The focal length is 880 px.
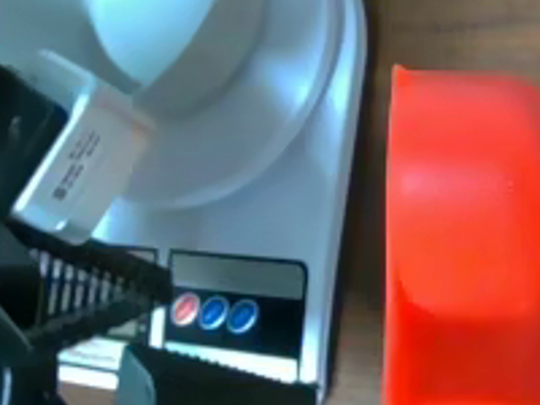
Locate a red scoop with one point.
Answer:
(479,255)

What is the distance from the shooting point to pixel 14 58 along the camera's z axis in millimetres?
371

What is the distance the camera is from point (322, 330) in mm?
343

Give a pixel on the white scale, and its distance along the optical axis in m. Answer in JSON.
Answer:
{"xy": [298, 63], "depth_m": 0.352}

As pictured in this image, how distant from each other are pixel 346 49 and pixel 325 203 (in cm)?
6.4

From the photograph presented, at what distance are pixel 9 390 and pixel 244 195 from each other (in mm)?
160

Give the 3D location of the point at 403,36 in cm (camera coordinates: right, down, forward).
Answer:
(5.8, -7.1, 37.3)

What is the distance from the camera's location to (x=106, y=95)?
9.42 inches

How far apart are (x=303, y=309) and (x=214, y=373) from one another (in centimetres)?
10.6

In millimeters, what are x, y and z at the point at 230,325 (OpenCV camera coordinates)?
(-15, 50, 362)

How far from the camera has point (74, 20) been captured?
1.319 feet

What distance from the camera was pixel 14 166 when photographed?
0.234m

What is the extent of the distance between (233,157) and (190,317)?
0.230 ft

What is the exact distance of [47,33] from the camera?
0.391 metres

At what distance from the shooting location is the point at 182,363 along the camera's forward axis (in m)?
0.238

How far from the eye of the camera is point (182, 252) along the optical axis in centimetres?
37.8
